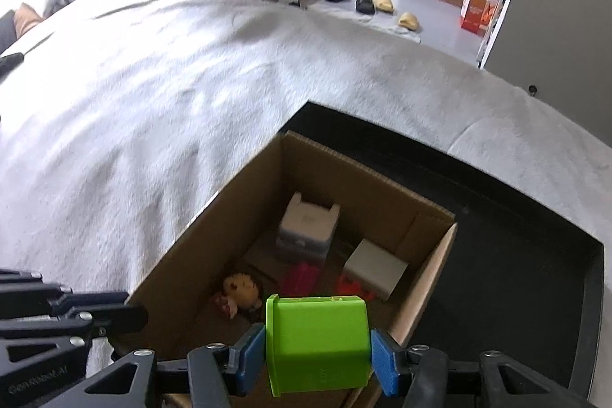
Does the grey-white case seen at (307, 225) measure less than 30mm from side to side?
no
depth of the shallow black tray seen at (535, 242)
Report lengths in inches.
approx. 13.5in
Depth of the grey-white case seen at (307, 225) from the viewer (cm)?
approx. 27.2cm
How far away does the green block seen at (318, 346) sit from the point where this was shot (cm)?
approx. 13.4cm
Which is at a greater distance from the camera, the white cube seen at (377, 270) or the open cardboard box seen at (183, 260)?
the white cube
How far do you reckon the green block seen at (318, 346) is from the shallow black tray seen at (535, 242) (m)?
approx. 0.338m
